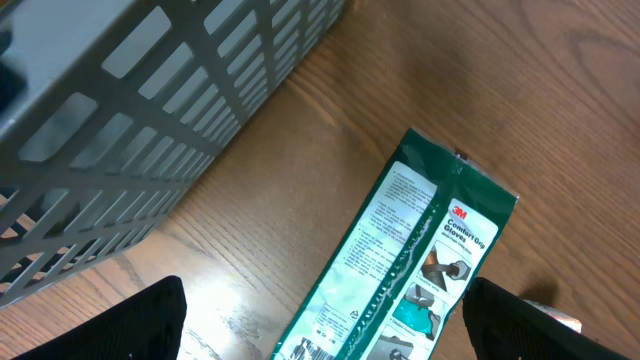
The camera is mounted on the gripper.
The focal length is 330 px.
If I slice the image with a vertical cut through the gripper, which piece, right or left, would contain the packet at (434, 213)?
right
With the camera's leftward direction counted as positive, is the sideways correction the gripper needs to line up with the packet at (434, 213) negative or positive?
negative
